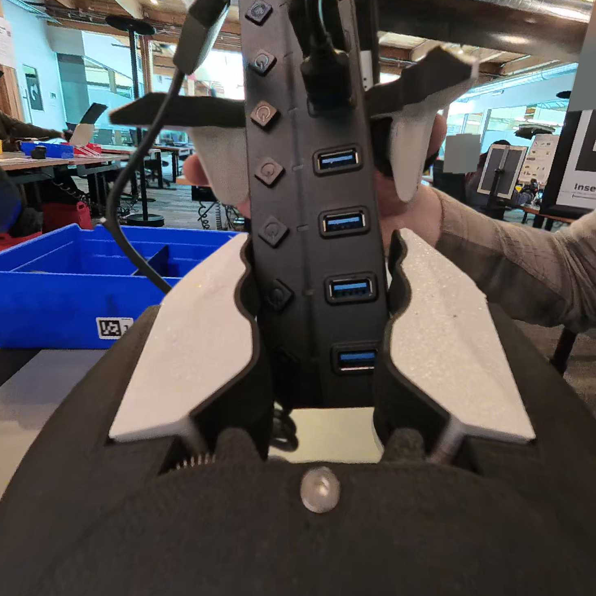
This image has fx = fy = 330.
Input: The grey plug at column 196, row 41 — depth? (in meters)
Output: roughly 0.099 meters
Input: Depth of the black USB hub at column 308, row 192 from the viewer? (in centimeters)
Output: roughly 10.7 centimeters
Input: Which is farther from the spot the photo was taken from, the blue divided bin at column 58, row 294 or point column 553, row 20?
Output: point column 553, row 20
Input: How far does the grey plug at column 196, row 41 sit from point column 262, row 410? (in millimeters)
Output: roughly 113 millimeters
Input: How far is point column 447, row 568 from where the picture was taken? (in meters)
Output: roughly 0.044 meters
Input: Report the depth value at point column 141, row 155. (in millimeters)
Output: roughly 154 millimeters
